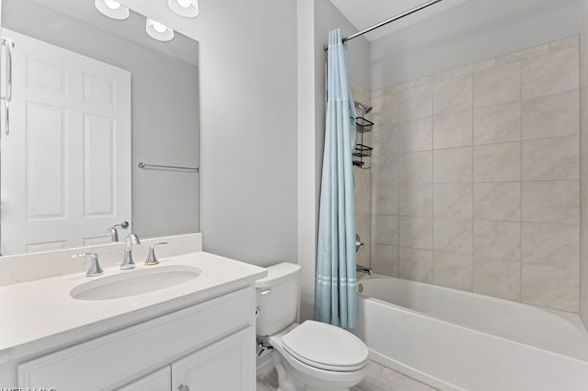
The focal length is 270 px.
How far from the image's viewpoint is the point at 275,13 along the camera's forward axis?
73.8 inches

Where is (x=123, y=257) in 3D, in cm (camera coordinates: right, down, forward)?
(-73, 27, 117)

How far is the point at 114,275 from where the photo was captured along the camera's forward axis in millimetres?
1059

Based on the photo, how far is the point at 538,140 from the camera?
1825 mm

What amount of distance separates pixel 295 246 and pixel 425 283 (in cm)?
119

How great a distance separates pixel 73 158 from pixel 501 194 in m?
2.54

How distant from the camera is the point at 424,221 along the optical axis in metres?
2.32

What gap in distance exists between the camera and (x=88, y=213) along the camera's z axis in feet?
3.62

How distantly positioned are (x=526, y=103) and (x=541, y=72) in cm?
21

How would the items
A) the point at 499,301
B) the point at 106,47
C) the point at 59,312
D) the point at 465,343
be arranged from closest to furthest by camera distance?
the point at 59,312 → the point at 106,47 → the point at 465,343 → the point at 499,301

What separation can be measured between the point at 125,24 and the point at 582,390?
2.63 m

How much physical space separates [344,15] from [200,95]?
1598 millimetres

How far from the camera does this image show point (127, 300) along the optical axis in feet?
2.63

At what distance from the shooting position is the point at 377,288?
2.37 m

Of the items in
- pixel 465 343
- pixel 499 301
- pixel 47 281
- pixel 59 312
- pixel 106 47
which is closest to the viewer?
pixel 59 312

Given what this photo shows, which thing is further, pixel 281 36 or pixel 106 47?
pixel 281 36

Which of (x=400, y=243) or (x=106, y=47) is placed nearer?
(x=106, y=47)

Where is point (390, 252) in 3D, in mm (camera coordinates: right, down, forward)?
(895, 526, 2503)

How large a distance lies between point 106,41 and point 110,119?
329mm

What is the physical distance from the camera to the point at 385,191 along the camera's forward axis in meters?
2.55

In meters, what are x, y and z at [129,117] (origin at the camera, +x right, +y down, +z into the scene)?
(-0.73, -0.35, 1.23)

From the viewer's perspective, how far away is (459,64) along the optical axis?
2.16m

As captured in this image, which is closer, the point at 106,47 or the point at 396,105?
the point at 106,47
